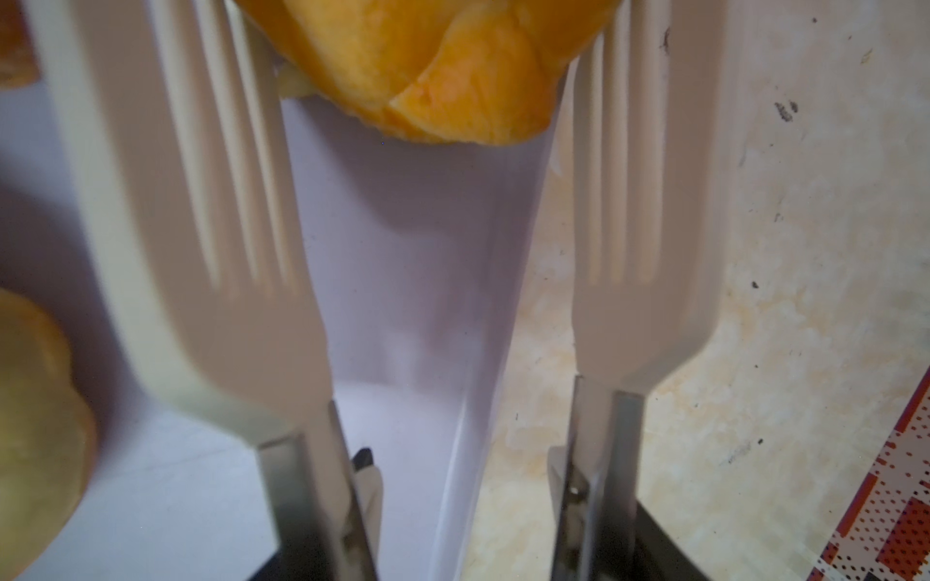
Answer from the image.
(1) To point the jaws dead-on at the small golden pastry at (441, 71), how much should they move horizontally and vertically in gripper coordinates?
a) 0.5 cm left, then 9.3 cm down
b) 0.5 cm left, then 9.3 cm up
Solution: b
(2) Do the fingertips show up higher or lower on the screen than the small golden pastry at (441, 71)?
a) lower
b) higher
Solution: a
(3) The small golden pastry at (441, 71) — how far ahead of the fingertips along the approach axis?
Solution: 1.1 cm
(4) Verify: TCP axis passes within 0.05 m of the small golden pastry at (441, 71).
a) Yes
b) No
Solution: b
